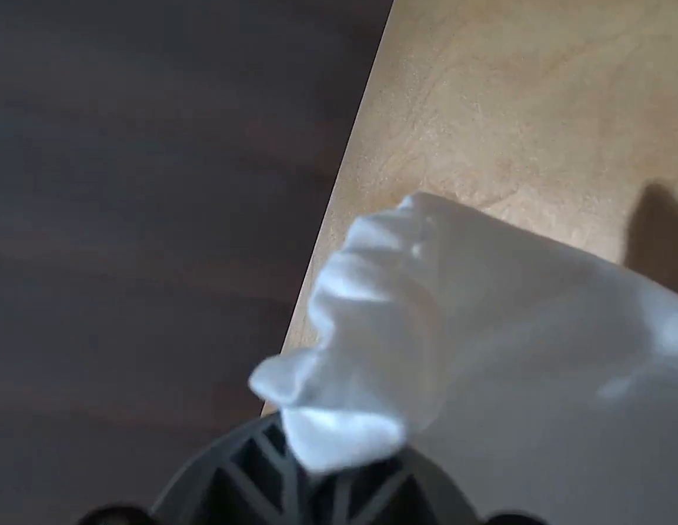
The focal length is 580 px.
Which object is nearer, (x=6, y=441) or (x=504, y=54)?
(x=504, y=54)

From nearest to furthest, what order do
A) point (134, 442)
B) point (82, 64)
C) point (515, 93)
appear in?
point (515, 93) < point (82, 64) < point (134, 442)

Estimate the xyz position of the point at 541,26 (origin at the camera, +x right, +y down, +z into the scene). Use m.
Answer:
(0.075, -0.087, 0.205)

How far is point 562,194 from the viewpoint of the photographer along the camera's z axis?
0.611 ft

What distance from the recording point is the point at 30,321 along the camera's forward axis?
76.5 cm

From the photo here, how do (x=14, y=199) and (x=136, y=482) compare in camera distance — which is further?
(x=136, y=482)

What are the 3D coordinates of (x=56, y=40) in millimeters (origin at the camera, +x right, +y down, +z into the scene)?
(-342, -271, 654)

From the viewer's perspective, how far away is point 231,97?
2.531 feet

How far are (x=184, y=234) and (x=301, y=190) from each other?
0.616 ft

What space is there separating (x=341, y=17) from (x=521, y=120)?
0.660 meters

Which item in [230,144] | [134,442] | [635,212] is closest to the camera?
[635,212]

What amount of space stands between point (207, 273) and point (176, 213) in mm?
107

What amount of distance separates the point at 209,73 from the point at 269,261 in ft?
0.977

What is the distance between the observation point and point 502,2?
225 millimetres

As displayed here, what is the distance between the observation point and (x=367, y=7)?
31.67 inches

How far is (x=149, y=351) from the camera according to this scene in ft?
2.829

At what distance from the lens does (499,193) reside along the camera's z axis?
8.32 inches

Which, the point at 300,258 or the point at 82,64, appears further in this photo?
the point at 300,258

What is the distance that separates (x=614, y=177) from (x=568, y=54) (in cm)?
5.1

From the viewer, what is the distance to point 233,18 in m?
0.733

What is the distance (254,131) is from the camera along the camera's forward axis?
80.4cm

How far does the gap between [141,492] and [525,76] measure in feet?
3.184

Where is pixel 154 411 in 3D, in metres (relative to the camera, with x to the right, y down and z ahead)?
(-0.296, 0.243, 0.904)
